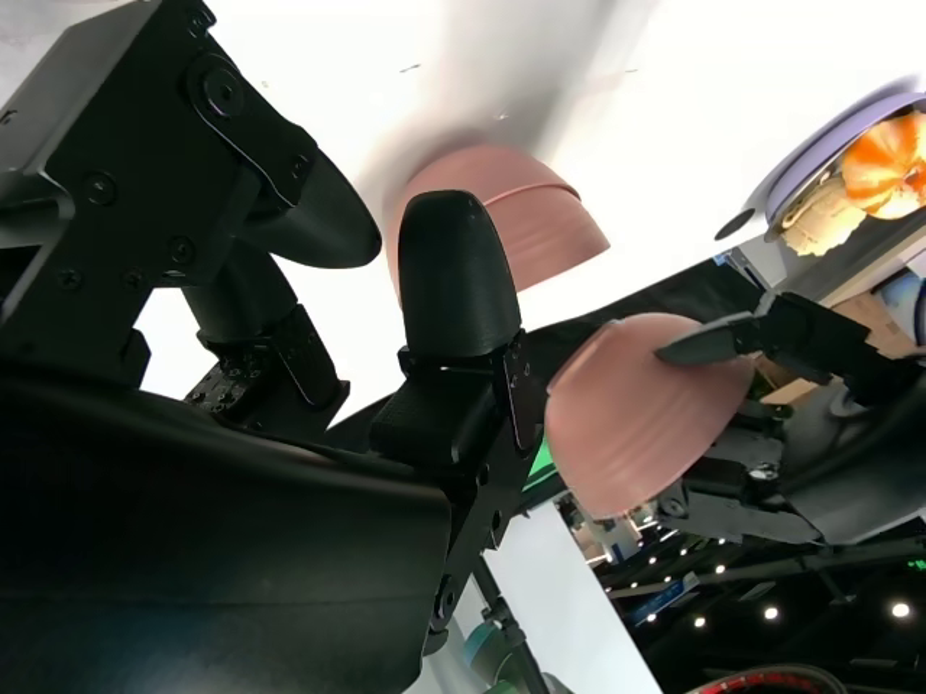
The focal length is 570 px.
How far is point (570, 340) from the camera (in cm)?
94.8
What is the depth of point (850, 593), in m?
4.34
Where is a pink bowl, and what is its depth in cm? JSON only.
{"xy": [631, 418], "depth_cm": 29.0}
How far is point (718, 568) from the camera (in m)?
4.95
